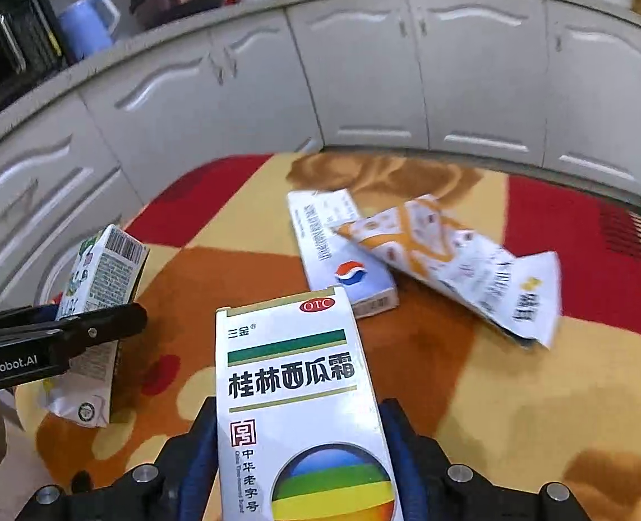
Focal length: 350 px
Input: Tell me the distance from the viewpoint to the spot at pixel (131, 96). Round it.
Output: ~0.64 m
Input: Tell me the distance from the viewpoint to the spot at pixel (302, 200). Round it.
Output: ~0.26 m
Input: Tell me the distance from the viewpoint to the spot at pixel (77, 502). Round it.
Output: ~0.05 m
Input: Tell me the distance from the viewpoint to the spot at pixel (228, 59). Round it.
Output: ~0.89 m
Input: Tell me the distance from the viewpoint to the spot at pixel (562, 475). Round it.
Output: ~0.11 m
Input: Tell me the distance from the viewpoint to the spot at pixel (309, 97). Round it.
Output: ~1.32 m
